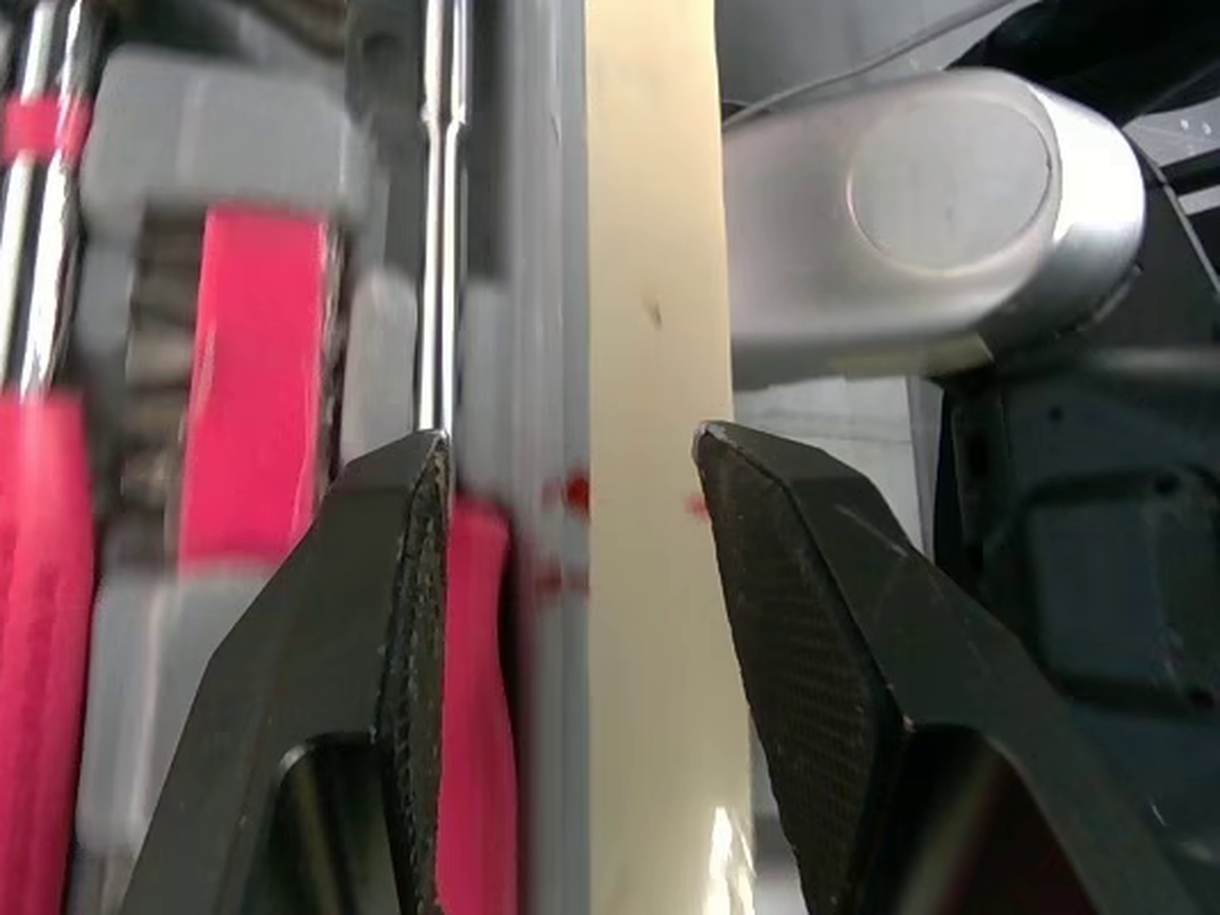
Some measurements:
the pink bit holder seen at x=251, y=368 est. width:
1.6 cm
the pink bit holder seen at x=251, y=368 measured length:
4.5 cm
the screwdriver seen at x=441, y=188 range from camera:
12.9 cm
